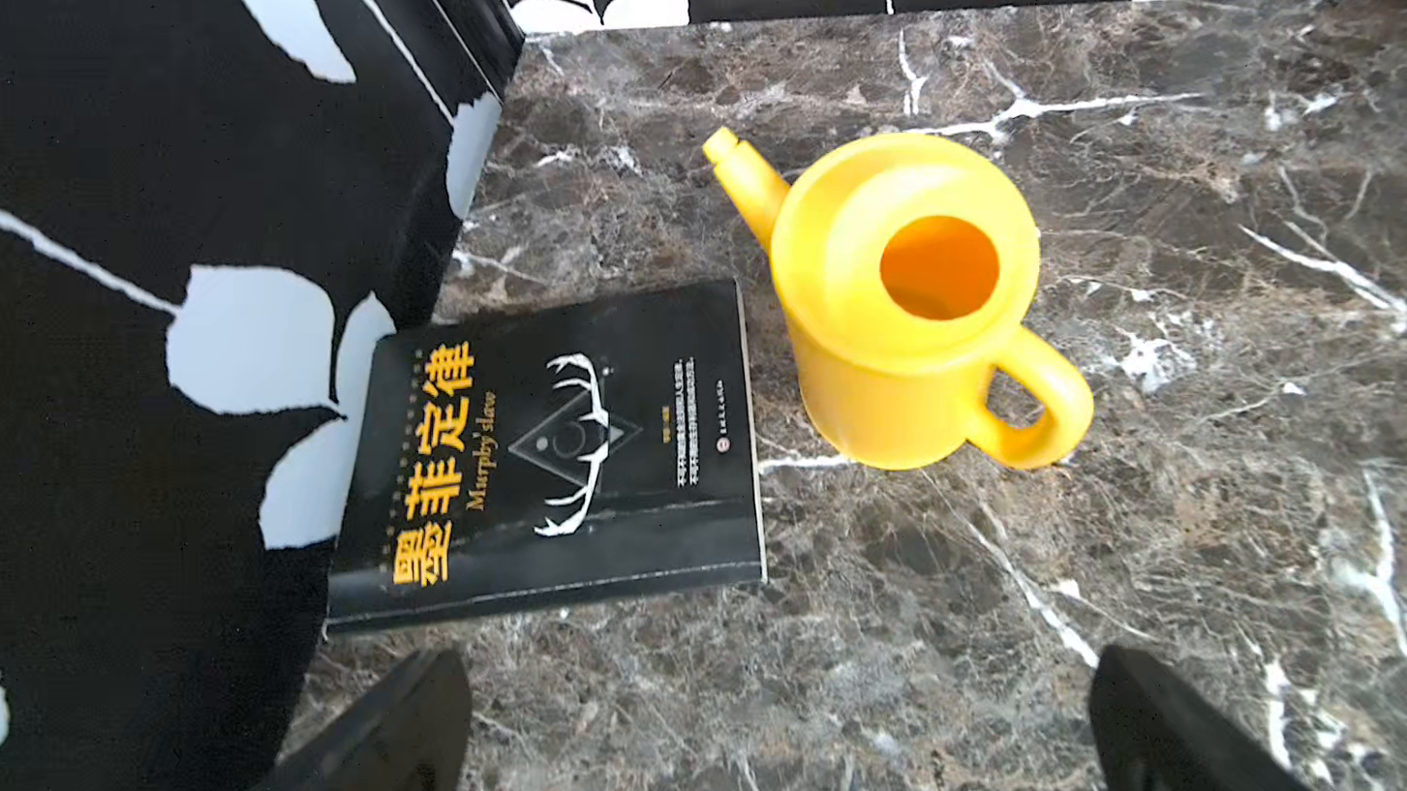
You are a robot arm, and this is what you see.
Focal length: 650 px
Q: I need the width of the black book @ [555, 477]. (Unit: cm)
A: About 14.4 cm.
